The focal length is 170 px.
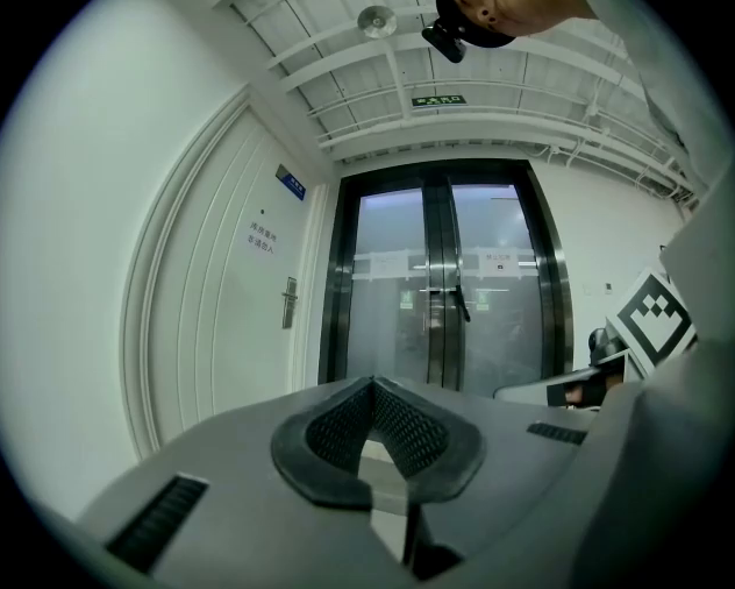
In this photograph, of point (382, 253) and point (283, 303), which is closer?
point (283, 303)

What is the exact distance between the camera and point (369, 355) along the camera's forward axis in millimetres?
1362

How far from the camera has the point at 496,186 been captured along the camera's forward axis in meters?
1.23

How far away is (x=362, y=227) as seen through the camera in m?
1.60

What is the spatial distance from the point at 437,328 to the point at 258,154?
5.352 ft

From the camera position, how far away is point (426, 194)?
141.3 cm

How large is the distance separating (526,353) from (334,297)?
5.081 ft

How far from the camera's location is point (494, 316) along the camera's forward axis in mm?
1087

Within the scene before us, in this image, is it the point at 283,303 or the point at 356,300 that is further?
the point at 356,300

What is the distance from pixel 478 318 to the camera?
112.3 centimetres

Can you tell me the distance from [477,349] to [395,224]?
1211 millimetres

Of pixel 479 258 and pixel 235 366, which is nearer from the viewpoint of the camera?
pixel 235 366

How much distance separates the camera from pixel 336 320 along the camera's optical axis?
1484 millimetres

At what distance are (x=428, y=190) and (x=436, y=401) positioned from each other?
1756mm

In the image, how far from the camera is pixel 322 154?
1325 mm

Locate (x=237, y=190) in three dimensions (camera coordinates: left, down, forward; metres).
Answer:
(0.672, -0.538, 0.707)

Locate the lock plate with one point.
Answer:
[288, 304]

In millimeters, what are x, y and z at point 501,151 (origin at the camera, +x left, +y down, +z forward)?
(-1280, -1360, 1138)
